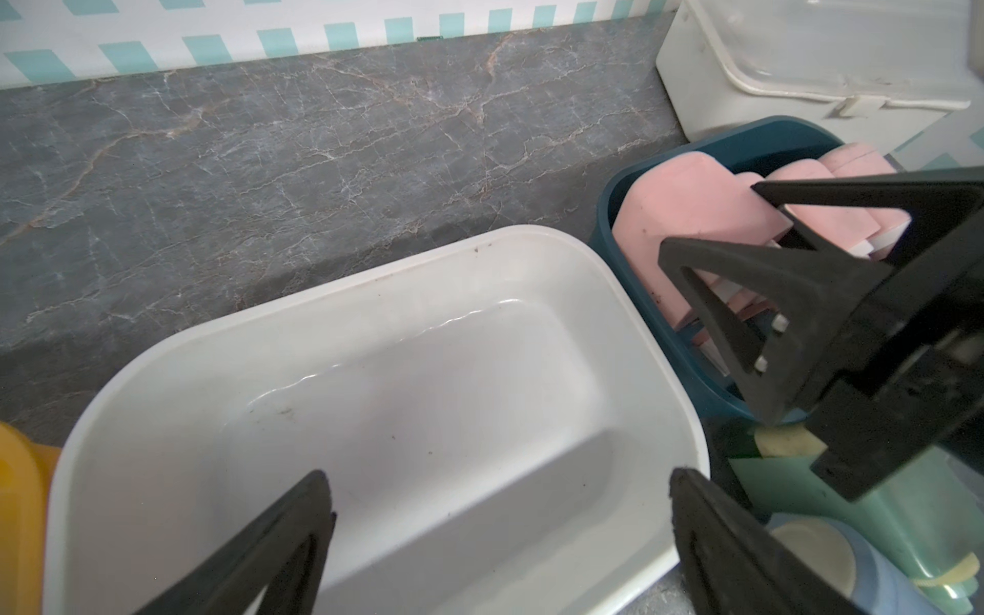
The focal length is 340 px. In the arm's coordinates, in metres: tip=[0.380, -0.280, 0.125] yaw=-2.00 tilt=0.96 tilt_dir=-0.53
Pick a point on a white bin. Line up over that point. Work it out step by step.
White bin: pixel (859, 67)
Where the gripper would land: (468, 492)
Offset right in the image ≈ 0.302 m
Offset up in the image ≈ 0.287 m
Image right, in the arm's axes = (cos(yaw), sin(yaw)) = (cos(-2.00), sin(-2.00)) = (-0.416, -0.909)
Image up, in the arm's axes = (-sin(yaw), cos(yaw)) = (0.909, -0.416)
Move = offset right × image right + offset up × image up = 0.302 × (-0.416, -0.909) + 0.287 × (0.909, -0.416) = (0.135, -0.394) m
Goal = tip + move = (0.380, -0.280) + (0.135, -0.394) = (0.515, -0.674) m
Distance to move = √(0.135² + (-0.394)²) = 0.416 m
Lined up before moving (within 0.02 m)? 0.416 ≥ 0.02, so no
